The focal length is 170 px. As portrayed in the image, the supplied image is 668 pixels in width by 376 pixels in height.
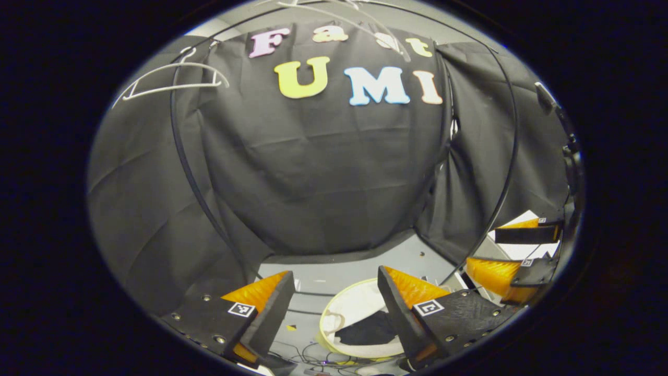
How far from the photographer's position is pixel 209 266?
65.4 centimetres

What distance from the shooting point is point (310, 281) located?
2.999 feet

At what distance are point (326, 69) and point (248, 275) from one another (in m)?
1.561

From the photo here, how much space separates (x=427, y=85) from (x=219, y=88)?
1314 millimetres

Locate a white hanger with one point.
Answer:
(172, 79)

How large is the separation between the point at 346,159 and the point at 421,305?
83.8cm

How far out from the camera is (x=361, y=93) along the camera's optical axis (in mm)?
757

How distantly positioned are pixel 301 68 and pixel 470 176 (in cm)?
128.4

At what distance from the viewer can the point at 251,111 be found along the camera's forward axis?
0.728 meters

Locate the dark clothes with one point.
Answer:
(368, 330)

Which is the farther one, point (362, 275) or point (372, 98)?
point (362, 275)

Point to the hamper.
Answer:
[347,300]

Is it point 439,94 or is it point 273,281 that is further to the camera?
point 439,94

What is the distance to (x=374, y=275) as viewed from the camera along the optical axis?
0.898m

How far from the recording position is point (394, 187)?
3.064ft

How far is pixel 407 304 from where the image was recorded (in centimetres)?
7.9

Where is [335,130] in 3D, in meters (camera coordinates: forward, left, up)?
(0.811, -0.009, 0.356)

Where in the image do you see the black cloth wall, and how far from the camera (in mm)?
(323,172), 882 mm

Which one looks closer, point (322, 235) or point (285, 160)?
point (285, 160)

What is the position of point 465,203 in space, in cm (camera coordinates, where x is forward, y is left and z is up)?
(89.2, -92.2, -10.3)

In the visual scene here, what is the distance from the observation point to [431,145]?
35.11 inches
